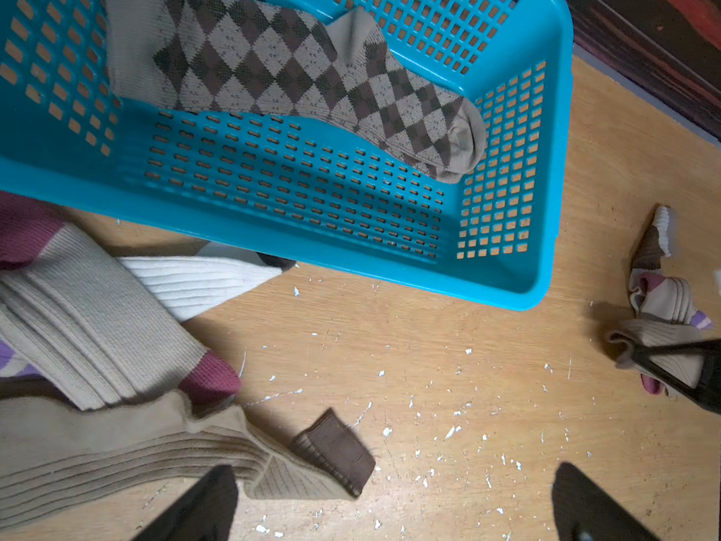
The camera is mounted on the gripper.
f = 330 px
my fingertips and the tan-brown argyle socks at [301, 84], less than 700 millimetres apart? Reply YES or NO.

YES.

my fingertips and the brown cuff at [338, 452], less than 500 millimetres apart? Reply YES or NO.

YES.

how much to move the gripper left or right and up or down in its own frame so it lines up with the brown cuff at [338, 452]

39 millimetres to the left / 168 millimetres down.

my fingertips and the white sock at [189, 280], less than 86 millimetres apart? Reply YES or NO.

NO.

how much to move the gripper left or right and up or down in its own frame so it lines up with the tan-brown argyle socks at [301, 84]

68 millimetres to the left / 109 millimetres up.

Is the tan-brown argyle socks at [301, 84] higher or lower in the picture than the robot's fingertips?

Higher.

